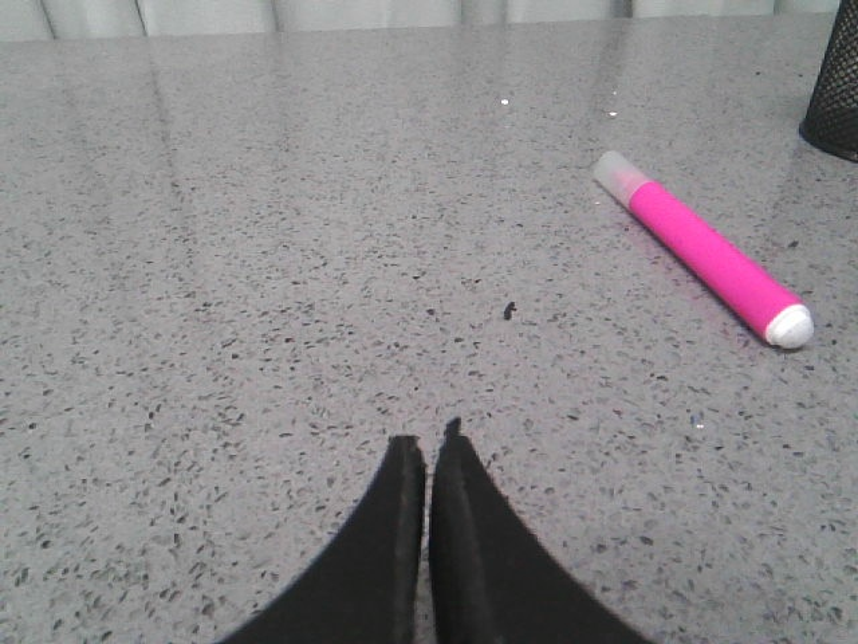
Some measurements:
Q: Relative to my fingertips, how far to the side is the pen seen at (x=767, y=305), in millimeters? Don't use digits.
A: one hundred eight millimetres to the right
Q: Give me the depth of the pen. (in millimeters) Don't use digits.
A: two hundred nine millimetres
